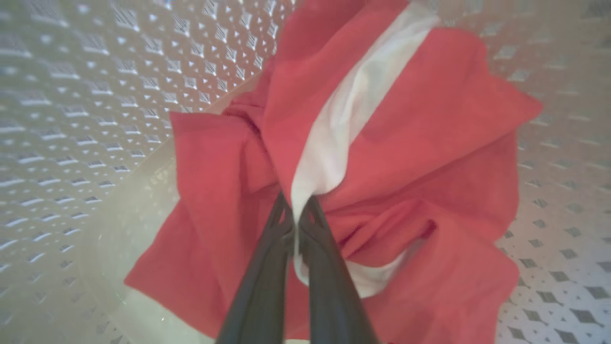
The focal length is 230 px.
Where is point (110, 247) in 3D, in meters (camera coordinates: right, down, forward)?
(-0.125, 0.054, 0.148)

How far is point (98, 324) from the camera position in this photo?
146 mm

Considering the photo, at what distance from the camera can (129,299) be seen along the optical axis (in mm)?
157

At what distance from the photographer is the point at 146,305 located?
0.527 feet

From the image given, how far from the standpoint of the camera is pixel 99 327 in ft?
0.479

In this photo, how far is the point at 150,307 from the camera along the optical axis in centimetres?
16.1

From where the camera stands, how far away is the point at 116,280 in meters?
0.154

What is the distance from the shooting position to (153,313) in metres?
0.162

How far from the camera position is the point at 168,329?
0.164 metres

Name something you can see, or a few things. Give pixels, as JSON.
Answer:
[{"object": "perforated basket", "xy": [86, 96]}, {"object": "red clothing", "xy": [405, 144]}]
